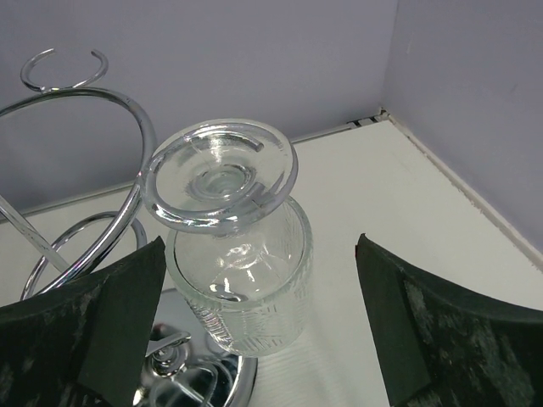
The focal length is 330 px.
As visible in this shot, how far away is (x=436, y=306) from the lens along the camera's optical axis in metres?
0.08

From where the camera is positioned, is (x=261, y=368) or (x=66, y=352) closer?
(x=66, y=352)

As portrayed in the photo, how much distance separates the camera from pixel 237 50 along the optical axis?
43.9 cm

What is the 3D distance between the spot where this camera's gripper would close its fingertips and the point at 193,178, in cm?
4.8

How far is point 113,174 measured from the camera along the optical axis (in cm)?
50.7

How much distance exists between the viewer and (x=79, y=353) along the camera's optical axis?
3.26 inches

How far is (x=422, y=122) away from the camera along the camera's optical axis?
48.2 centimetres

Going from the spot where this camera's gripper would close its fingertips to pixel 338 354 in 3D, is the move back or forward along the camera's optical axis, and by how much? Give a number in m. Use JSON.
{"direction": "forward", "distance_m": 0.147}

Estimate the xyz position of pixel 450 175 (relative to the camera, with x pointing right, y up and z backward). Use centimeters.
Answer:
(23.2, 3.9, -43.6)

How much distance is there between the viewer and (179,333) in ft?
1.00

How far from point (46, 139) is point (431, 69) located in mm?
522

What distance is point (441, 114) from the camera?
44.1 cm

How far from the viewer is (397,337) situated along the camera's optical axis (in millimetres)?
102

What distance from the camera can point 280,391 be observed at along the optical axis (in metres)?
0.28

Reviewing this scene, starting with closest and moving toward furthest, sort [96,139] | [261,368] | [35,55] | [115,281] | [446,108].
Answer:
[115,281]
[261,368]
[35,55]
[446,108]
[96,139]

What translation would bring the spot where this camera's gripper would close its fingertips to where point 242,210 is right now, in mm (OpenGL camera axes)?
(-4, 18, 42)

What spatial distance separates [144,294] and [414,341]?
0.307ft

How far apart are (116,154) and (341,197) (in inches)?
12.99

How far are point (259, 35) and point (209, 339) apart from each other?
14.63 inches

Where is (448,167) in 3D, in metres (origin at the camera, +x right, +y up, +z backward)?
(0.235, 0.051, -0.446)

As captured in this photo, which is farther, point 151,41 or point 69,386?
point 151,41

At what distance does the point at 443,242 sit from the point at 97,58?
45.7cm

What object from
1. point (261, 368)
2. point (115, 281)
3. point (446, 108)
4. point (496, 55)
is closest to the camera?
point (115, 281)

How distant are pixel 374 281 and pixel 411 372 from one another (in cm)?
3.7

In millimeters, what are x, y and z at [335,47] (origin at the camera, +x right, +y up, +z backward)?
(88, 227, -475)

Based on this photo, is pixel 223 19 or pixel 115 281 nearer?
pixel 115 281

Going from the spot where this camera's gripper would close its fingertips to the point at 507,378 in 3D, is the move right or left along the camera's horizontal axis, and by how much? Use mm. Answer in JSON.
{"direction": "right", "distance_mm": 47}
